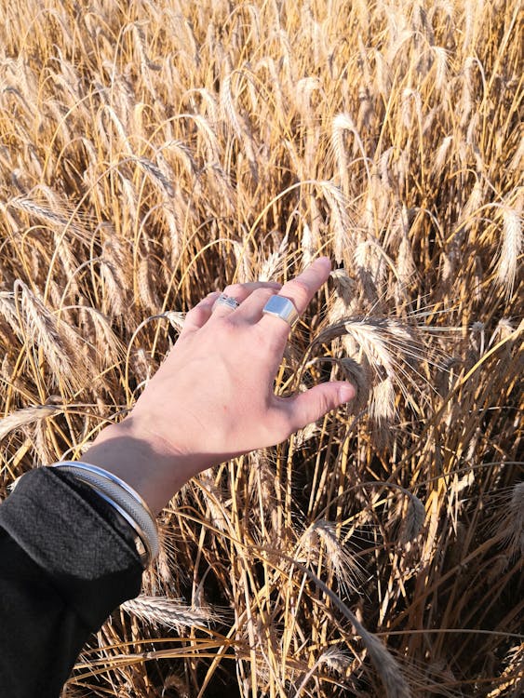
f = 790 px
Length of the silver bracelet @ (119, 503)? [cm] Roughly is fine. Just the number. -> 6
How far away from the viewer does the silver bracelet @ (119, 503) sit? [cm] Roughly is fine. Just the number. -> 41
